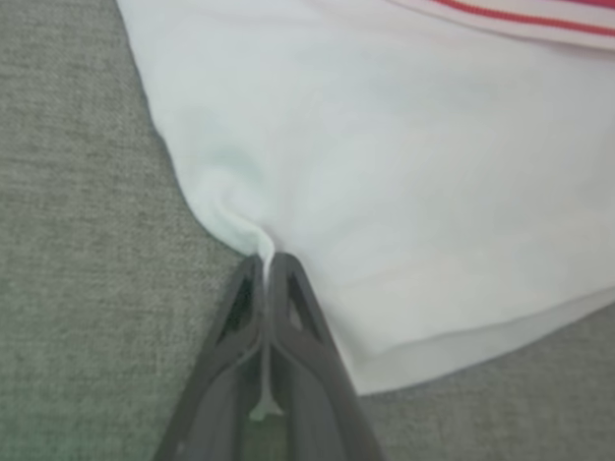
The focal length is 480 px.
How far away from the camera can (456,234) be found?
4.45 inches

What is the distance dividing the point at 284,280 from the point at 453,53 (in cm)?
8.2

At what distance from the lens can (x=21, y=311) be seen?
0.083 meters

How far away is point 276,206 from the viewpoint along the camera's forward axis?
104 mm

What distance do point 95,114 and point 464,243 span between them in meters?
0.088

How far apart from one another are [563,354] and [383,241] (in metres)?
0.049

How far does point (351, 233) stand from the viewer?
0.106 metres

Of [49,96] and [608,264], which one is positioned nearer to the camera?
[49,96]

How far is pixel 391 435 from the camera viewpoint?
3.66 inches

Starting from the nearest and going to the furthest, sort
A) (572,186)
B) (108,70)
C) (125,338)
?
(125,338) → (108,70) → (572,186)

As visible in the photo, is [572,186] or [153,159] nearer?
[153,159]

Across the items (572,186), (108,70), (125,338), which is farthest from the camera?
(572,186)

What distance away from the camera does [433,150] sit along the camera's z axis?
0.389 feet

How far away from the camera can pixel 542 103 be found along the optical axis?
0.434 ft

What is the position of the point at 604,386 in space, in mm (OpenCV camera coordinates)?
(67, 36, 111)

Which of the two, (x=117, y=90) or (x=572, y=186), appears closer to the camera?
(x=117, y=90)

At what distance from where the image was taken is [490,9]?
0.136 meters

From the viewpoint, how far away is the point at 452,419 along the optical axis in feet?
0.320

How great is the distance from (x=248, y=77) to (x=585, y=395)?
0.346ft

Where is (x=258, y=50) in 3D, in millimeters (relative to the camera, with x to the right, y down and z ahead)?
(-12, -43, 117)

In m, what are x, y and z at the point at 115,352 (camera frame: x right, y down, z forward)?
(-0.036, 0.023, 0.085)
